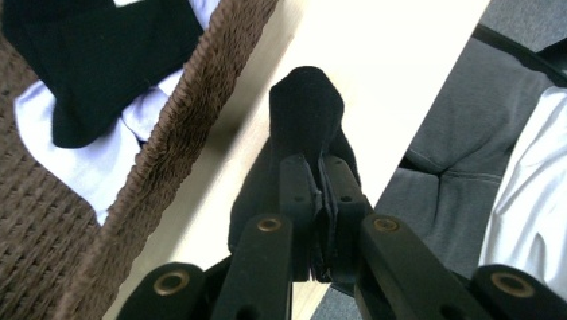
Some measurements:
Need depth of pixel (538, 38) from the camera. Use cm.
It's about 103 centimetres away.
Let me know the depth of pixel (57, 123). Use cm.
Roughly 22 centimetres.
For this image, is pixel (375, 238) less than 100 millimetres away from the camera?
yep
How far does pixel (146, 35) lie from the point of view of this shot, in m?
About 0.21 metres from the camera.
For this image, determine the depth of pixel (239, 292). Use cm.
5 centimetres or so.
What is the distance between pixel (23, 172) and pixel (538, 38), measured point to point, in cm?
Around 144 centimetres, point to point.
